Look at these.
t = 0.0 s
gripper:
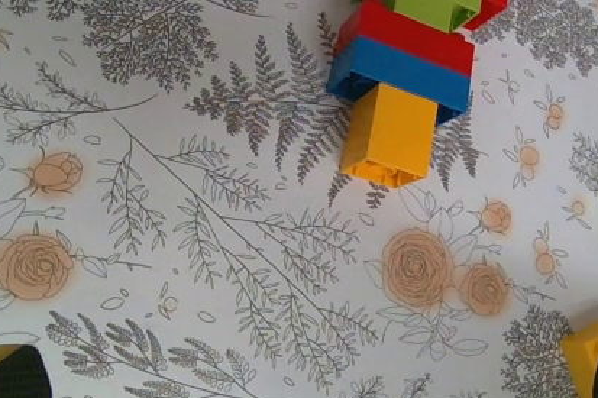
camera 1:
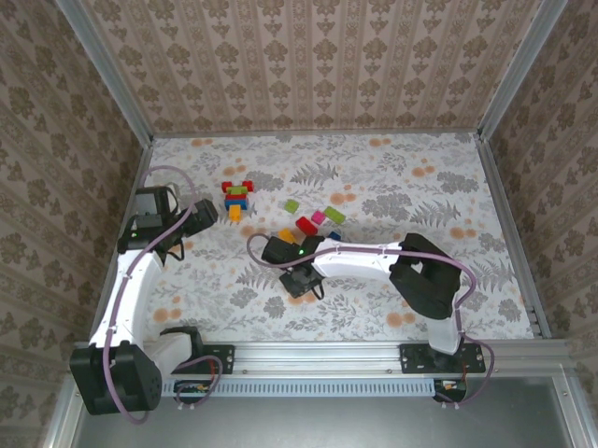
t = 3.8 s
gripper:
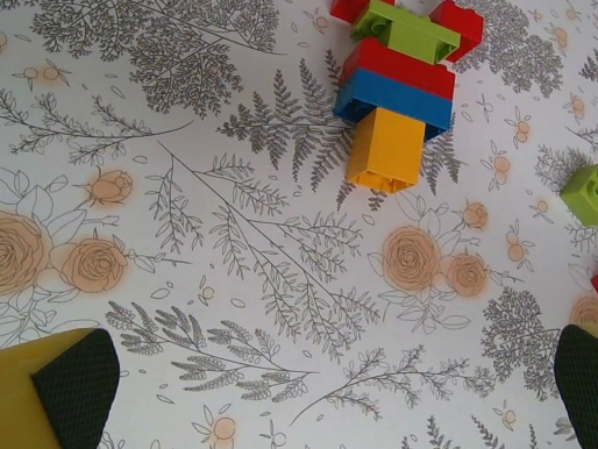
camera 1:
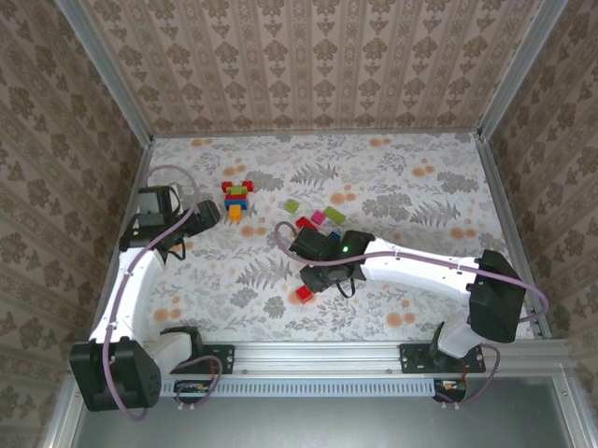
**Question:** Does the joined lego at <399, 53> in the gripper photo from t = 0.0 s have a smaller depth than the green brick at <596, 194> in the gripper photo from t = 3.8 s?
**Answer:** yes

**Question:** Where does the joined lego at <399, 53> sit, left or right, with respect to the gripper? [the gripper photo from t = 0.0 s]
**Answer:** right

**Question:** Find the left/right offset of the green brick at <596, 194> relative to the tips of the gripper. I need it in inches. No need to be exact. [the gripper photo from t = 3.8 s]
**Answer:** right 7 inches

